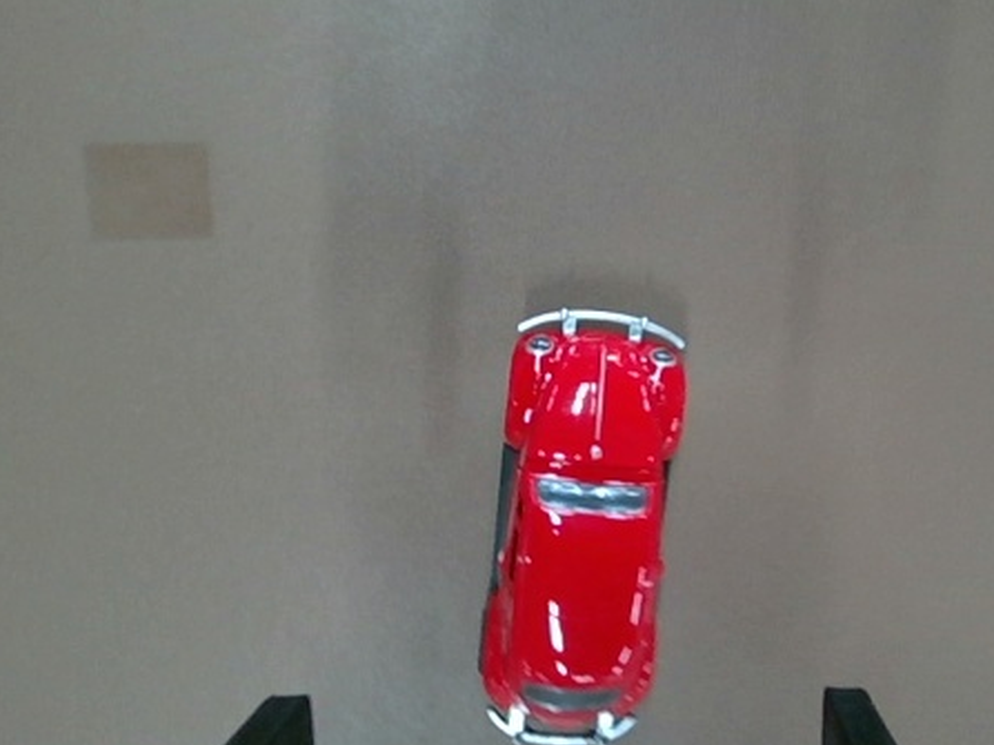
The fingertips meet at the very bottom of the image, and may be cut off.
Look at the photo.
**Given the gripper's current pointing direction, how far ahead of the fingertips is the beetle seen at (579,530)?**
44mm

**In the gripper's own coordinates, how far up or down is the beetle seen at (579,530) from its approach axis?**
up 23mm

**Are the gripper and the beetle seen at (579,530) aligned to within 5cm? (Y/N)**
Y

